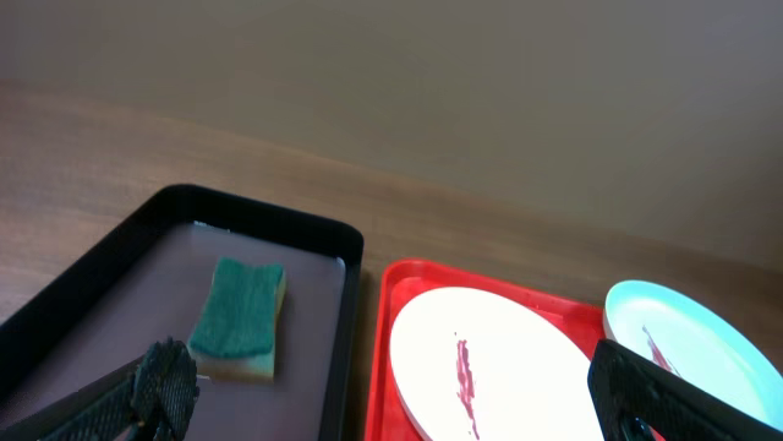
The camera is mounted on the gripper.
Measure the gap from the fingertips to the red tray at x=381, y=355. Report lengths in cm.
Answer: 21.5 centimeters
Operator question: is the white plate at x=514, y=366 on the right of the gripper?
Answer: yes
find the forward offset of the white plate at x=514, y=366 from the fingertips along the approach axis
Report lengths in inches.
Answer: 7.1 inches
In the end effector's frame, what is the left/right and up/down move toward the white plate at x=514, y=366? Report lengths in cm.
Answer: right: 10.4 centimeters, down: 18.9 centimeters
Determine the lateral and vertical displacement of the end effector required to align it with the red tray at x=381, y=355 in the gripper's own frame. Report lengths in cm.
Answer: left: 0.9 centimeters, down: 15.0 centimeters
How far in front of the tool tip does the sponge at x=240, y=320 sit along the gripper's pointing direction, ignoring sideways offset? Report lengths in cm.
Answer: 13.9 centimeters
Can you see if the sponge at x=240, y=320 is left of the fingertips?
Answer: yes
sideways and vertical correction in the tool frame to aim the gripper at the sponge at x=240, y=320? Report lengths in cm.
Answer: left: 10.2 centimeters, down: 10.5 centimeters
